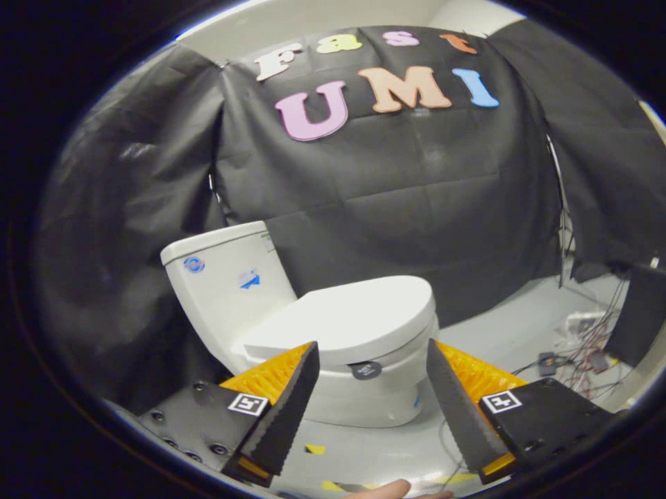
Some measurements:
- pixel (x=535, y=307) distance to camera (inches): 28
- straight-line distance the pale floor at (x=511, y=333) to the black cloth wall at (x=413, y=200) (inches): 29
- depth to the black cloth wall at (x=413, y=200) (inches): 32
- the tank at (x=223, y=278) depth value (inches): 22
